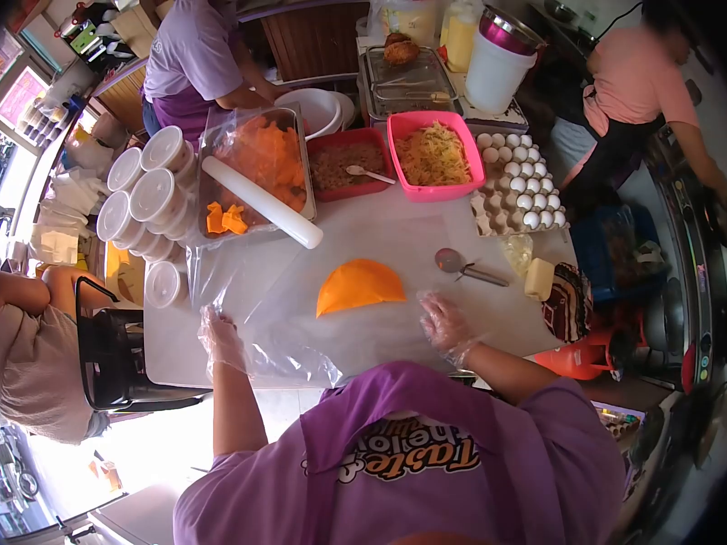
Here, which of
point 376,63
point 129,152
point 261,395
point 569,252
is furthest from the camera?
point 261,395

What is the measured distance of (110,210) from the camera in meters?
0.399

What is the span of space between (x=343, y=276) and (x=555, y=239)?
0.556 m

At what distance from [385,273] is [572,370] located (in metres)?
0.959

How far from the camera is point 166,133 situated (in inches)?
17.04

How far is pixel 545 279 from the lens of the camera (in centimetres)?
54.3

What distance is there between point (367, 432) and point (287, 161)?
54.9 cm

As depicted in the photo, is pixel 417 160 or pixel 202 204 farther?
pixel 417 160

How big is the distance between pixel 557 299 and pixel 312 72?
1.284 metres

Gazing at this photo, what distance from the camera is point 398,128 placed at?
59.0 centimetres

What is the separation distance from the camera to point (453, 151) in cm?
59.0

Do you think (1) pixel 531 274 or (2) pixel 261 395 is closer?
(1) pixel 531 274

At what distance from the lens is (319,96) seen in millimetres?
805

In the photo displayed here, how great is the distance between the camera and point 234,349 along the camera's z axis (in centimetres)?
42.3

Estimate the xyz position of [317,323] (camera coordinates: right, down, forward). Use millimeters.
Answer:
(-96, 107, 579)

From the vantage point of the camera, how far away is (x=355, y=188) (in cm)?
61.4

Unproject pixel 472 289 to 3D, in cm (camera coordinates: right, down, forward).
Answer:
(24.2, 3.7, 58.4)

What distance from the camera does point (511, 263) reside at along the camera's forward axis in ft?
1.946

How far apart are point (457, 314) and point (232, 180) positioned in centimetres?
53.0

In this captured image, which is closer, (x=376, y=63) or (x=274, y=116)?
(x=274, y=116)

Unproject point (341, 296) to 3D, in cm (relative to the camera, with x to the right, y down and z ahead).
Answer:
(-4.6, 5.1, 57.5)

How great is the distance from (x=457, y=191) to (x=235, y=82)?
60.0 cm

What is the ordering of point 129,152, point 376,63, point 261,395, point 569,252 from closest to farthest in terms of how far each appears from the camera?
point 129,152 → point 569,252 → point 376,63 → point 261,395
